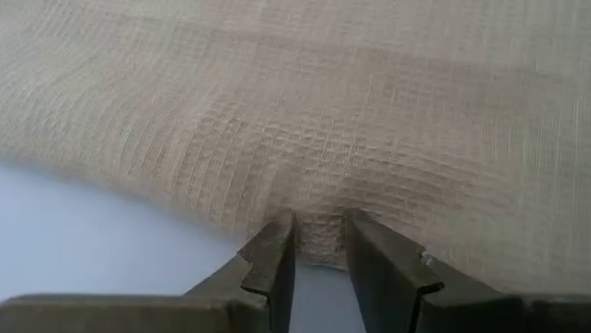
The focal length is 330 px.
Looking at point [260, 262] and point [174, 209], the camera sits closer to point [260, 262].
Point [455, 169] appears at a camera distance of 4.2 inches.
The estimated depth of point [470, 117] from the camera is 4.6 inches.
